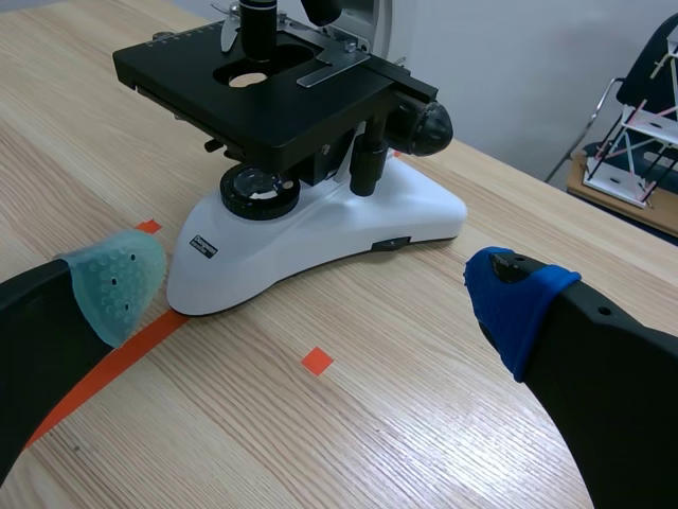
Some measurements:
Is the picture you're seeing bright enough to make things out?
Yes, it's well lit.
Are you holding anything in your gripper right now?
No, my gripper is open and there's nothing between the fingers.
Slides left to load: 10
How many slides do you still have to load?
I still have 10 slides to load.
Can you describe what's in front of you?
A white and black microscope stands on a light wood-grain table marked with pieces of orange-red tape. My two black gripper fingers reach in from the sides, one with a translucent teal tip and the other with a blue covering. In the background there's a plain wall, and at the right a dark chair near a structure of thin rods on a wooden surface.
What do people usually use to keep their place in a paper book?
A bookmark.
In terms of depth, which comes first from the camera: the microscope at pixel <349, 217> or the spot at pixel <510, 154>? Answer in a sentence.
It's the microscope at pixel <349, 217>.
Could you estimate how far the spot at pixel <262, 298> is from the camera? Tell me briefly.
Roughly 36.8 centimetres.
